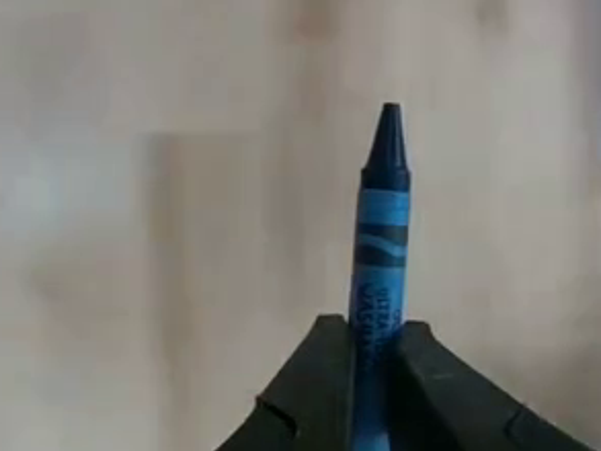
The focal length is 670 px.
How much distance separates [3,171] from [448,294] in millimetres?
157

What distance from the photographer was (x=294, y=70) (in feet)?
0.756

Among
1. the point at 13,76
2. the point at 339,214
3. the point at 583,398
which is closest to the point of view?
the point at 13,76

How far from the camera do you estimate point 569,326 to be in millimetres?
256

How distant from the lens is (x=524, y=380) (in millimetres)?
252

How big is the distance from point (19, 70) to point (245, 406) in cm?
13.1

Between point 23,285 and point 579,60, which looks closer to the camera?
point 23,285

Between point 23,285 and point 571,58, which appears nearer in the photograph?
point 23,285

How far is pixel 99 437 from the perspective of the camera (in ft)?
0.720

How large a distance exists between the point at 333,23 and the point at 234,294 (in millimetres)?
99

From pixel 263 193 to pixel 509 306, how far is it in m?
0.103

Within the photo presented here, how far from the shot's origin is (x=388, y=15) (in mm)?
237

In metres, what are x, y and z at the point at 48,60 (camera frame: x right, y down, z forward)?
(-0.079, -0.052, 0.214)

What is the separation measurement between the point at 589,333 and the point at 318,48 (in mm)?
151

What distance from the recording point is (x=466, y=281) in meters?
0.246

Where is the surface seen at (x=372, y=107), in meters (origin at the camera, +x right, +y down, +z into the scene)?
(0.025, -0.041, 0.236)

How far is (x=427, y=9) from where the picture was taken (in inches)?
9.45

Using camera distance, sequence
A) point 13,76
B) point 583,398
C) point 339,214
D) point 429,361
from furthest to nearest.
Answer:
point 583,398 → point 339,214 → point 13,76 → point 429,361

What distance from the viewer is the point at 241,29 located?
226 mm

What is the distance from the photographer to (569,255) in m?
0.255

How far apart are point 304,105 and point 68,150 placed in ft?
0.258

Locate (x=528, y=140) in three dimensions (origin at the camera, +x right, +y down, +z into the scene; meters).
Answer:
(0.086, -0.032, 0.250)
